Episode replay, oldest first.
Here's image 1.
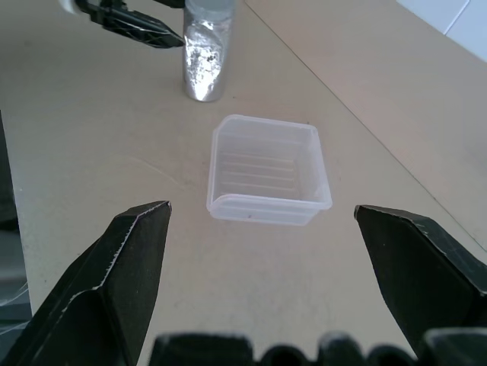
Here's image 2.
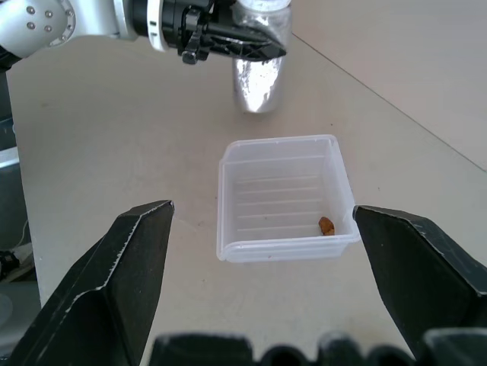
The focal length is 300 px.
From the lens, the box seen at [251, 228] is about 10 inches away.
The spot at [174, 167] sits 12 inches from the camera.
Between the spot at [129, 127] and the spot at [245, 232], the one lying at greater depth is the spot at [129, 127].
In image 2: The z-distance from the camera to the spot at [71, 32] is 10 inches.
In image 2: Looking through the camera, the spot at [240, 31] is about 9 inches away.
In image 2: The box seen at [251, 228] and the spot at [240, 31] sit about 6 inches from each other.
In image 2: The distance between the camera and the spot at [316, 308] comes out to 9 inches.
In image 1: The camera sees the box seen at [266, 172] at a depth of 13 inches.
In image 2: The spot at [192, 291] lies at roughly 9 inches from the camera.
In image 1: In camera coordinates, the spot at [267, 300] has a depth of 10 inches.
